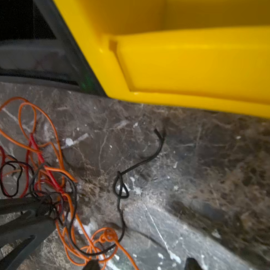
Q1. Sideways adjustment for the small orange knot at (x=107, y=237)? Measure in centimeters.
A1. left 2.7 cm

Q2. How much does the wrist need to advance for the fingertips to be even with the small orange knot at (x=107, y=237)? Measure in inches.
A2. about 1.9 in

